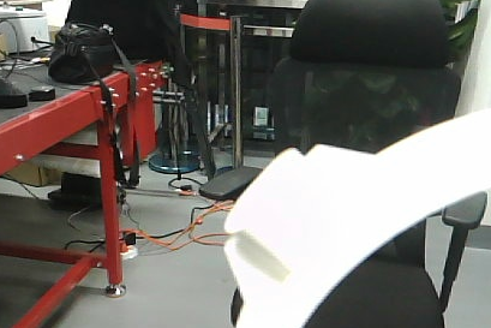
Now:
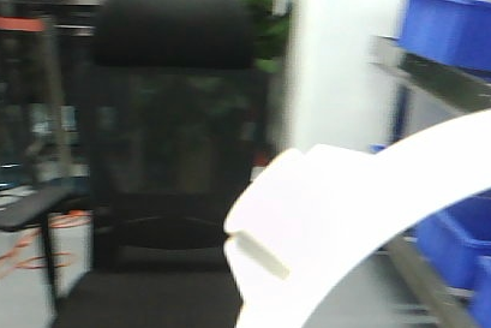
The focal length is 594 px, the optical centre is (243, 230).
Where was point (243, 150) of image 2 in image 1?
hidden
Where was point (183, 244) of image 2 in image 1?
hidden
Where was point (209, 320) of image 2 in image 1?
[369, 305]
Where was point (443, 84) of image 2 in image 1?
out of view
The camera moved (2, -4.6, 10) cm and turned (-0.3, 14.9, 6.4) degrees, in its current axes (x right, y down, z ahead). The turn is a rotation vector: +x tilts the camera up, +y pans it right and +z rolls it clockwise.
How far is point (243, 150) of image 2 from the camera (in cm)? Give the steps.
Match in image 1: hidden, so can't triangulate
Estimated depth: about 152.4 cm
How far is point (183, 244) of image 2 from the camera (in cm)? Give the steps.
Match in image 1: hidden, so can't triangulate
Estimated depth: about 157.3 cm
